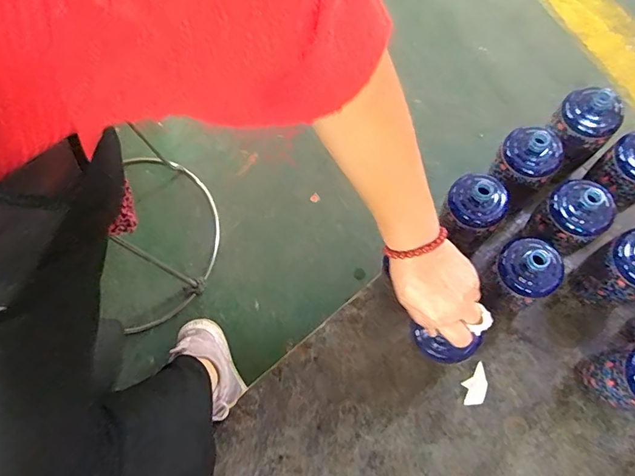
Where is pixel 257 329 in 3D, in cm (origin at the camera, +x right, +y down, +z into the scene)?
(-11.4, 17.4, 85.9)

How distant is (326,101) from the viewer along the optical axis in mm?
308

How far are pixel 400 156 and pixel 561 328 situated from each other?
1.598 ft

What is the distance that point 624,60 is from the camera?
94.6 cm

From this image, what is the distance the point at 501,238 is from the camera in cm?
78.5

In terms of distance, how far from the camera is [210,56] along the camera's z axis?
0.691 feet

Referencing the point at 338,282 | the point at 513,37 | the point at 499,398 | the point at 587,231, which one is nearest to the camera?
the point at 587,231

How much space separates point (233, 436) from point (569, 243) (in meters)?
0.570

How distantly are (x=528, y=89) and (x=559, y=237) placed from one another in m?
0.443

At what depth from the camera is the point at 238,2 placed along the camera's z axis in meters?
0.194

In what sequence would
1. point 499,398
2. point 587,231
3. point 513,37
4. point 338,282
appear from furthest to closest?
point 513,37, point 338,282, point 499,398, point 587,231

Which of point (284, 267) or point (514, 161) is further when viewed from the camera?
point (284, 267)

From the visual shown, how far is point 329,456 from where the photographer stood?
2.283 feet

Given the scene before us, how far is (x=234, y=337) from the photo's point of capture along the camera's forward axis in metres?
0.857

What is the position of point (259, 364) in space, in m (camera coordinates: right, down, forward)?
(-0.107, 0.233, 0.836)

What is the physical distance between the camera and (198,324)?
77.8 cm

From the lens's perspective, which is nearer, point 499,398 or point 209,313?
point 499,398

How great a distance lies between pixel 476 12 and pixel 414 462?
0.923 m

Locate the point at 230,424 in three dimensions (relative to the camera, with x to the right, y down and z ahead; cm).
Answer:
(-13.8, 29.6, 72.2)

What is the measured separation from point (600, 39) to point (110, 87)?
3.631 ft

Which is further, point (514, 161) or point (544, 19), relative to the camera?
point (544, 19)

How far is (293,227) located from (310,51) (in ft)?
2.142

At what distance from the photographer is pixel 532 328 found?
0.715 metres
